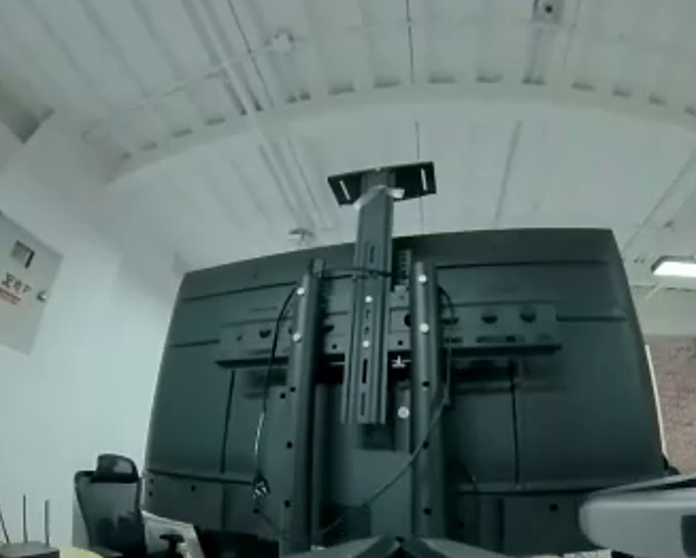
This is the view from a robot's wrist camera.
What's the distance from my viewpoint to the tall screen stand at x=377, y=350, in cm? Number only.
52.4

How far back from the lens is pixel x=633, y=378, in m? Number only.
0.435

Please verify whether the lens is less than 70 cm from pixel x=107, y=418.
no

